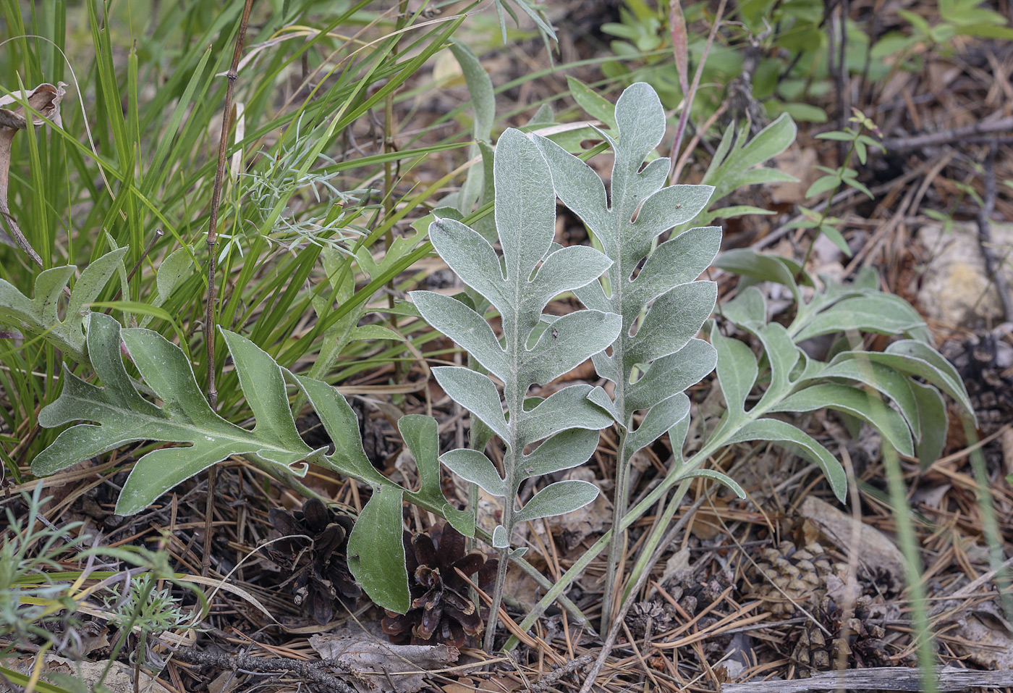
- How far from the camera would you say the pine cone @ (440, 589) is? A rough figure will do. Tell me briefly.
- From the lens, the pine cone @ (440, 589) is about 32 centimeters away.
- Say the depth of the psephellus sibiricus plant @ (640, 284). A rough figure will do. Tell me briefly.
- From the lens, the psephellus sibiricus plant @ (640, 284) is about 32 centimeters away.
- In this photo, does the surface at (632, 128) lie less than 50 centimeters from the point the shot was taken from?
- Yes.
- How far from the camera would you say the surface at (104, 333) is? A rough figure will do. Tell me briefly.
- The z-distance from the camera to the surface at (104, 333) is 28 centimeters.
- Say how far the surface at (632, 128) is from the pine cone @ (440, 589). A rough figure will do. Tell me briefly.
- The pine cone @ (440, 589) lies at a distance from the surface at (632, 128) of about 18 centimeters.
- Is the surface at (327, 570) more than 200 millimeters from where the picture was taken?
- Yes.
